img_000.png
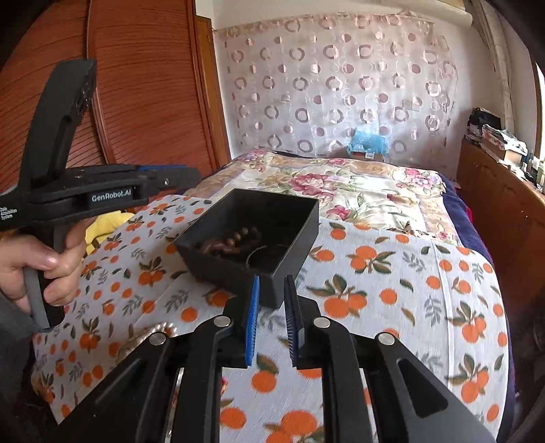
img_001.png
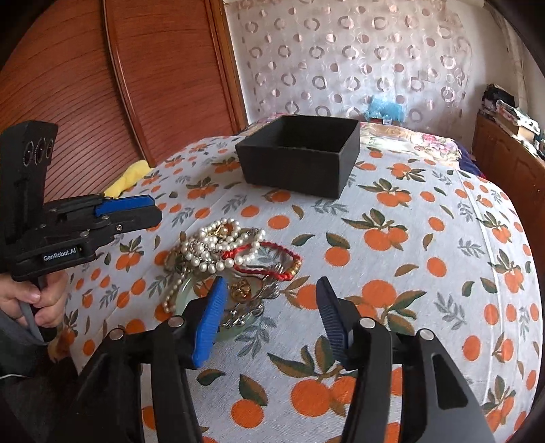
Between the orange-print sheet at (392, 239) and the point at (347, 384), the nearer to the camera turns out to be the point at (347, 384).
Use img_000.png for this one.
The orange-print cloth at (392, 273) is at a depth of 21.4 centimetres.
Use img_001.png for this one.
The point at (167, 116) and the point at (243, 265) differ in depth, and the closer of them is the point at (243, 265).
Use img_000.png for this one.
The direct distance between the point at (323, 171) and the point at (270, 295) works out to 113.1 centimetres.
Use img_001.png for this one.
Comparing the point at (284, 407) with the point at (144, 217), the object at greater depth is the point at (144, 217).
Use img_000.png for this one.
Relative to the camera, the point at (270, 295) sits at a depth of 18.5 centimetres.
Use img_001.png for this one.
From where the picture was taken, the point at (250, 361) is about 12.2 centimetres away.
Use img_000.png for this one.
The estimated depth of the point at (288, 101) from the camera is 177.1 centimetres.
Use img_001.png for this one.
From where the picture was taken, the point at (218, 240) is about 20.0 centimetres away.
